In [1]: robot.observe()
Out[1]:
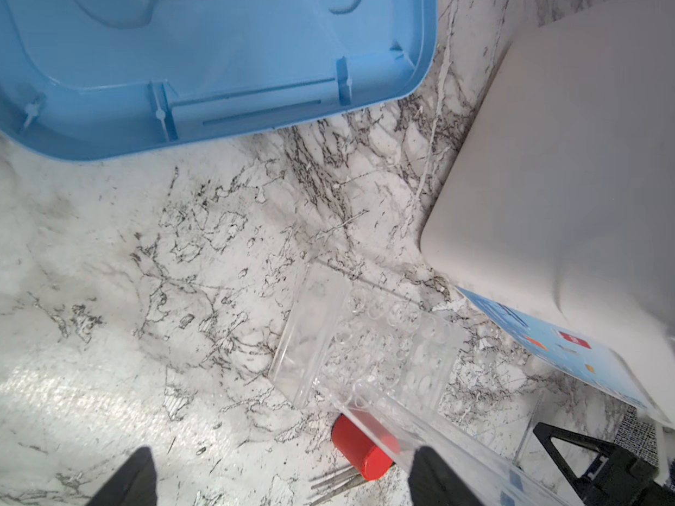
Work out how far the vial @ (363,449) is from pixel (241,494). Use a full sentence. Pixel (241,494) lies at a distance from the vial @ (363,449) of about 9 cm.
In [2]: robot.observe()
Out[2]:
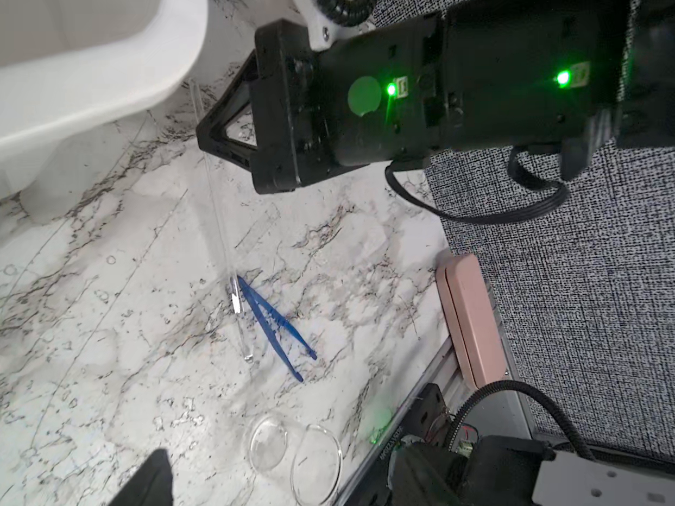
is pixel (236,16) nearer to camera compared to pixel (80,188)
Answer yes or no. no
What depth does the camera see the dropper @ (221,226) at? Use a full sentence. The distance from the camera to the dropper @ (221,226) is 28 cm.
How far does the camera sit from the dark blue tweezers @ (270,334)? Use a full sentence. The depth of the dark blue tweezers @ (270,334) is 30 cm.
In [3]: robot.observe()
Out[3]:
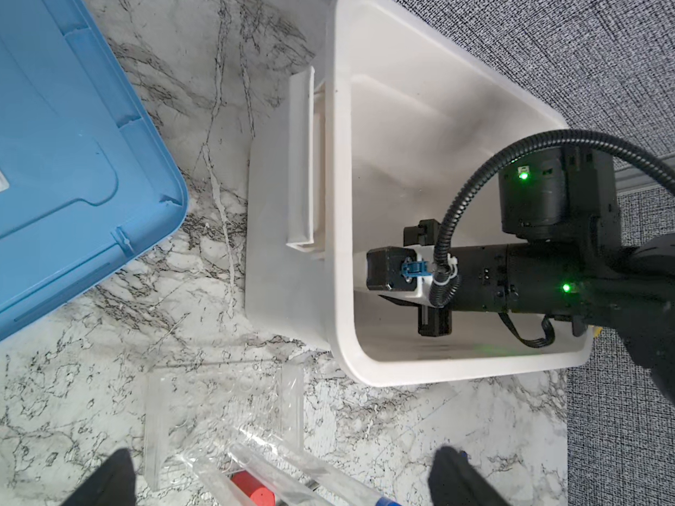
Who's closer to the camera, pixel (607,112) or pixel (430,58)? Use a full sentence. Comparing pixel (607,112) with pixel (430,58), the nearer to the camera is pixel (430,58).
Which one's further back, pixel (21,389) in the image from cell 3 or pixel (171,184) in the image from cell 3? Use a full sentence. Given pixel (21,389) in the image from cell 3 and pixel (171,184) in the image from cell 3, the farther one from the lens is pixel (171,184) in the image from cell 3.
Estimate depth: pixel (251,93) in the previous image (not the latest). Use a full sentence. The distance from the camera to pixel (251,93) in the previous image (not the latest) is 16 cm.
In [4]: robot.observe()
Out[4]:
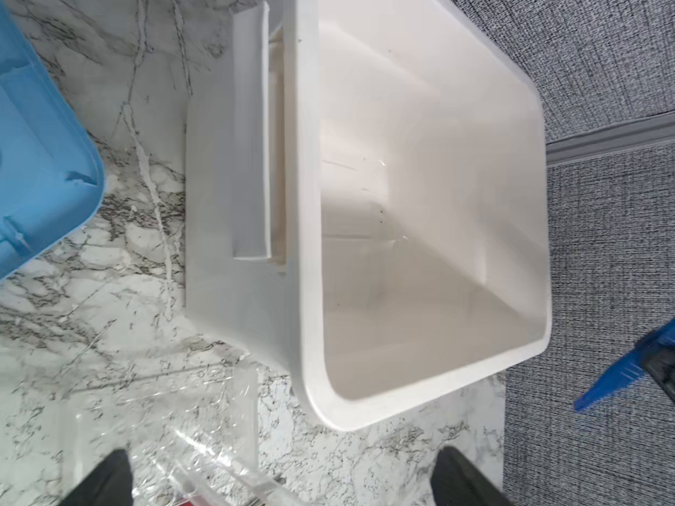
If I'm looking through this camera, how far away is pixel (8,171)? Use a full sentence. The camera sees pixel (8,171) at a depth of 19 cm.
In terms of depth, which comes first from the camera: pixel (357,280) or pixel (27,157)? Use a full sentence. Of pixel (357,280) and pixel (27,157), the camera is closer to pixel (27,157).
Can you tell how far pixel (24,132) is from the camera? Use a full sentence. The image puts pixel (24,132) at a depth of 20 cm.
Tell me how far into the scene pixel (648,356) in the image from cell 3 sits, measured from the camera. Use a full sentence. Pixel (648,356) in the image from cell 3 lies at roughly 28 cm from the camera.
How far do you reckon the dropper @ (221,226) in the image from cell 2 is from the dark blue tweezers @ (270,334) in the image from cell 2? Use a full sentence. distance from the dropper @ (221,226) in the image from cell 2 to the dark blue tweezers @ (270,334) in the image from cell 2 is roughly 9 cm
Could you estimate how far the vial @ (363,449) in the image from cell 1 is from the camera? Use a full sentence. The vial @ (363,449) in the image from cell 1 has a depth from the camera of 25 cm.
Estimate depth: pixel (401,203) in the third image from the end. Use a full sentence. Along the camera's viewing axis, pixel (401,203) in the third image from the end is 46 cm out.
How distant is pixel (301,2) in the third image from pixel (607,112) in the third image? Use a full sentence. The real-world distance between pixel (607,112) in the third image and pixel (301,2) in the third image is approximately 55 cm.
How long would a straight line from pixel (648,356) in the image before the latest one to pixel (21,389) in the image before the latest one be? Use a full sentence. A string stretched from pixel (648,356) in the image before the latest one to pixel (21,389) in the image before the latest one would measure 43 cm.
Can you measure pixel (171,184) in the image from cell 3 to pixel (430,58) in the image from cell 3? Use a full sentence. In the real scene, pixel (171,184) in the image from cell 3 and pixel (430,58) in the image from cell 3 are separated by 23 cm, point to point.
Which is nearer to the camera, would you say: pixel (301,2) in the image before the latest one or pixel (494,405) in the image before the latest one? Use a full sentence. Measured from the camera, the closer of pixel (301,2) in the image before the latest one and pixel (494,405) in the image before the latest one is pixel (301,2) in the image before the latest one.
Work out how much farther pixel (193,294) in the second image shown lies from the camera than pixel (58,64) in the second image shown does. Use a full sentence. Measured from the camera, pixel (193,294) in the second image shown sits behind pixel (58,64) in the second image shown by 19 cm.
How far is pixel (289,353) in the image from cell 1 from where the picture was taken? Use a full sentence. Pixel (289,353) in the image from cell 1 appears at a camera distance of 23 cm.
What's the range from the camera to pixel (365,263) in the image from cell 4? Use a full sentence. The estimated depth of pixel (365,263) in the image from cell 4 from the camera is 46 cm.
